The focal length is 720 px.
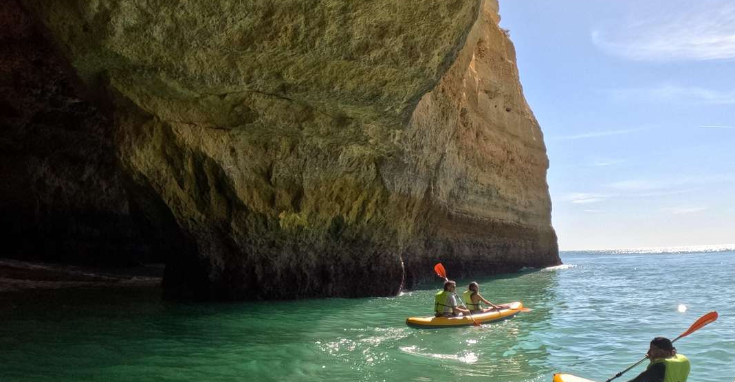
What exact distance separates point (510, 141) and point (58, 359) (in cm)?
2065

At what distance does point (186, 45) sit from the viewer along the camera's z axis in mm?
11266

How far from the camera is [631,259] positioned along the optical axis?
72.0 m

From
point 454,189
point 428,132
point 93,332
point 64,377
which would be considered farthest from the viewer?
point 454,189

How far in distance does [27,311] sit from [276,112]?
5500 millimetres

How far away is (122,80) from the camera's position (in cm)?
1216

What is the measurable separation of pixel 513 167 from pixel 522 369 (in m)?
18.2

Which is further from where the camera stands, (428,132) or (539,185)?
(539,185)

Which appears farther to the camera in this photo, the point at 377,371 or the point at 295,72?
the point at 295,72

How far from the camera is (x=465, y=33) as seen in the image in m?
12.9

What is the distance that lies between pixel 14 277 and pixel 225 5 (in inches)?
365

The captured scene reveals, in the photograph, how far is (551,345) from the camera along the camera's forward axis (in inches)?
418

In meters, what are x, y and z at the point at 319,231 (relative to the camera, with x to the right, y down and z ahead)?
(-1.06, 0.84, 15.40)

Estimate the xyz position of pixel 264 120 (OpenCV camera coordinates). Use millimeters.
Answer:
(-1929, -1312, 13221)

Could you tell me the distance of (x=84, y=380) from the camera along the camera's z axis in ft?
22.6

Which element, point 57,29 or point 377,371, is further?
point 57,29

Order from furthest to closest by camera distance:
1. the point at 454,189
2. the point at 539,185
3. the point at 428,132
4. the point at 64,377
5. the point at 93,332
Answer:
the point at 539,185
the point at 454,189
the point at 428,132
the point at 93,332
the point at 64,377

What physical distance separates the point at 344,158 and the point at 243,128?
2.32m

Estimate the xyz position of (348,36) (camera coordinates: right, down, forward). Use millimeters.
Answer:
(-331, -2531, 11682)

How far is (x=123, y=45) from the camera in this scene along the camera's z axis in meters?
11.0

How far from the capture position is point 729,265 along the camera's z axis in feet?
156

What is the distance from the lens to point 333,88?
1266 centimetres

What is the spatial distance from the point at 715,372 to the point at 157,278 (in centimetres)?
1493
